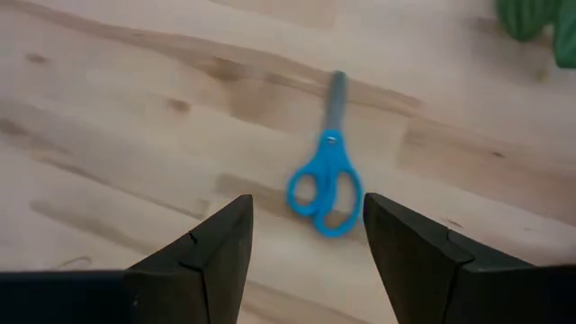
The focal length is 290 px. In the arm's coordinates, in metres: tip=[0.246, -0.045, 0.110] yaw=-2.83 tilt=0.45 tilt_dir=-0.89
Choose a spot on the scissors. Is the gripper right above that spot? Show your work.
Scissors: at (328, 165)
Spot straight below the gripper: (327, 193)
Offset right in the image ≈ 0.002 m
Offset up in the image ≈ 0.022 m
Image right, in the arm's axes = (cos(yaw), sin(yaw)) = (cos(-2.83), sin(-2.83)) = (-0.952, -0.307)
Image up, in the arm's axes = (-sin(yaw), cos(yaw)) = (0.307, -0.952)
Move = offset right * image right + offset up * image up = 0.002 * (-0.952, -0.307) + 0.022 * (0.307, -0.952) = (0.005, -0.022) m
Target = tip + move = (0.246, -0.045) + (0.005, -0.022) = (0.251, -0.067) m
Distance to move = sqrt(0.005^2 + (-0.022)^2) = 0.023 m
Lined up (within 0.02 m)? 0.023 >= 0.02, so no
